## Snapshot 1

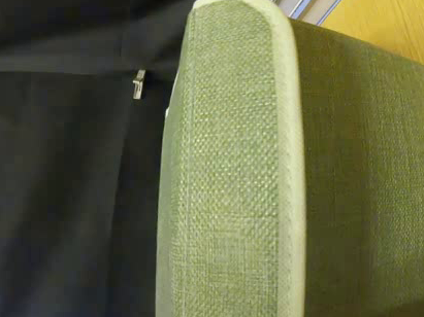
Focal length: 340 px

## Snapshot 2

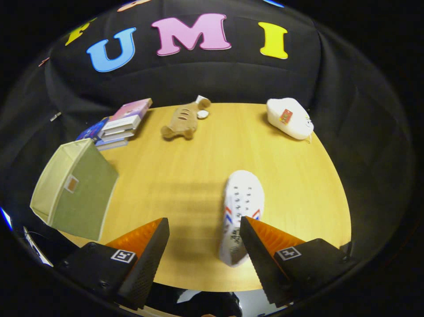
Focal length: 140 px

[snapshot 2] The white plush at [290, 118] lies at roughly 15 inches from the camera.
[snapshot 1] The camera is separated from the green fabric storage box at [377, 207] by 6 inches.
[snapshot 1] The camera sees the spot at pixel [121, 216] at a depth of 39 inches.
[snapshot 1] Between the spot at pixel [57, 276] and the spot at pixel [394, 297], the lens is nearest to the spot at pixel [394, 297].
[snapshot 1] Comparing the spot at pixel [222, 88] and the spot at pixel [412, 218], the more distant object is the spot at pixel [412, 218].
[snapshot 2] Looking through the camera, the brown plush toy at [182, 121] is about 19 inches away.
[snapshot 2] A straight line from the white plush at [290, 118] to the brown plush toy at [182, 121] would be 14 inches long.
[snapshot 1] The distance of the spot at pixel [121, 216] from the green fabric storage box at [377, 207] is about 37 inches.
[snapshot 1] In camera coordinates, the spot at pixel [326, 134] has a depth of 7 inches.
